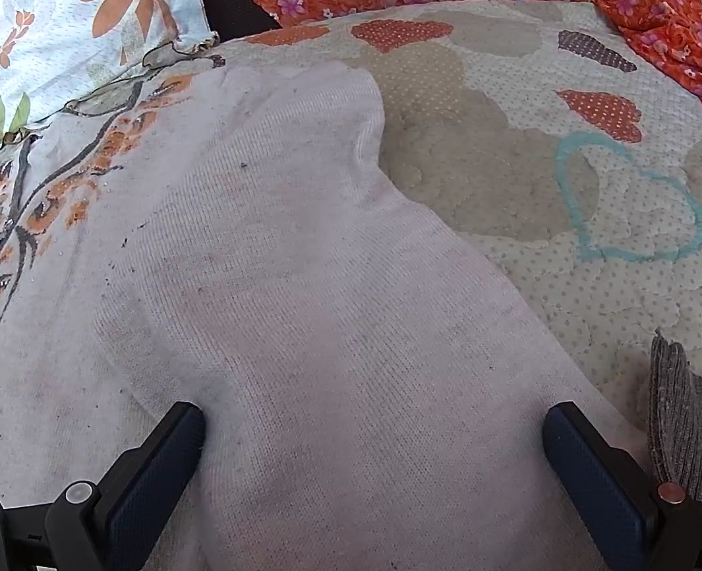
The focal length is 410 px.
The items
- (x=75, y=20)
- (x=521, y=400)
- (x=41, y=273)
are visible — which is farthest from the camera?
(x=75, y=20)

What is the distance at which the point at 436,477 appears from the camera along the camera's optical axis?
0.305 feet

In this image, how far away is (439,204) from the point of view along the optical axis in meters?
0.164

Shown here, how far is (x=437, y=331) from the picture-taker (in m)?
0.120

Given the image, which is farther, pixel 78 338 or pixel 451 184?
pixel 451 184

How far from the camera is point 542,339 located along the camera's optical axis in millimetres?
115

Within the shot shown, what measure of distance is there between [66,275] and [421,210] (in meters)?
0.161

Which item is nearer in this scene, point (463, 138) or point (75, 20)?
point (463, 138)

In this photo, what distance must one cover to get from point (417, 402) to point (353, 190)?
0.084 metres

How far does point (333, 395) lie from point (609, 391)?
0.277ft

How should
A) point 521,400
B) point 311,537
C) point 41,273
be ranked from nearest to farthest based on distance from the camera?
point 311,537, point 521,400, point 41,273

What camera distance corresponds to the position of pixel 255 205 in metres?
0.133

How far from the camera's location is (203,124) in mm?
211

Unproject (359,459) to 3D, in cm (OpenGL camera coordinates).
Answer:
(0.2, -4.4, -9.6)

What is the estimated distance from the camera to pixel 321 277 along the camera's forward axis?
0.421 ft

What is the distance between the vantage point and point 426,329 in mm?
120

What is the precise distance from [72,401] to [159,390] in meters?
0.045

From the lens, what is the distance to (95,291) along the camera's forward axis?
0.145m

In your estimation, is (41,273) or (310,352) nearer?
(310,352)

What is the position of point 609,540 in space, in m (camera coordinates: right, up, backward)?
(0.052, -0.053, -0.058)

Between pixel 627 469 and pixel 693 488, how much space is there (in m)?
0.042

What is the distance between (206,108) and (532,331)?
22.1cm

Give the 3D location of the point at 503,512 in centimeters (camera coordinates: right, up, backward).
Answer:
(3.8, -5.8, -8.6)
